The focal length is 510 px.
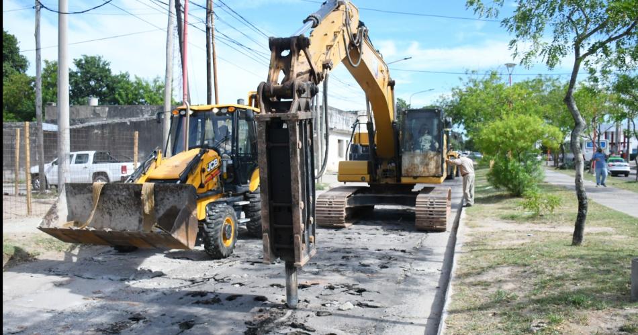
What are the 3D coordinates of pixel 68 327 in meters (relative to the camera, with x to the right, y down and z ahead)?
(-2.69, 1.72, 5.48)

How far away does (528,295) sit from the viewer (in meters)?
5.75

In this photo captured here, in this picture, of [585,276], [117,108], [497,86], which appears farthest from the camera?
[117,108]

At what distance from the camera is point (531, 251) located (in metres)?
7.99

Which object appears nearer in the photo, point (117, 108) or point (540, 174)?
point (540, 174)

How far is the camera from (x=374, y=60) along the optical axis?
10891 millimetres

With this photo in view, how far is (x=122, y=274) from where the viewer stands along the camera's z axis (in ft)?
25.6

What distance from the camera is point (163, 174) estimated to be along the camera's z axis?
8.82 meters

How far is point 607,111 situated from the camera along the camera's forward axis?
3291cm

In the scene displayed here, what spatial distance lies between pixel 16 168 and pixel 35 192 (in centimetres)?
511

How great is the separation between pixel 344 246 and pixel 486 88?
75.7 feet

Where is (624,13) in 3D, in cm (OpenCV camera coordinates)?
(422, -214, 706)

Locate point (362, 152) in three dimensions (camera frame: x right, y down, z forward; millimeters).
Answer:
(1780, -635, 20984)

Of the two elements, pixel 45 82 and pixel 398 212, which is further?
pixel 45 82

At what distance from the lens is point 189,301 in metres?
6.37

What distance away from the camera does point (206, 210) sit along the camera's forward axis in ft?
27.8

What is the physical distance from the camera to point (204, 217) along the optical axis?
27.9 ft

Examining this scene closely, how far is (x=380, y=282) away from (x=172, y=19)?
11486mm

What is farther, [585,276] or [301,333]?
[585,276]

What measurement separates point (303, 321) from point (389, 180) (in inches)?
315

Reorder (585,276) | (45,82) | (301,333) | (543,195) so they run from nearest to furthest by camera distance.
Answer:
(301,333), (585,276), (543,195), (45,82)

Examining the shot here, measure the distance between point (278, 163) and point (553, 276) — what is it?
3.75 m

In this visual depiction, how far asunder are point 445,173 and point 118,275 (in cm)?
849
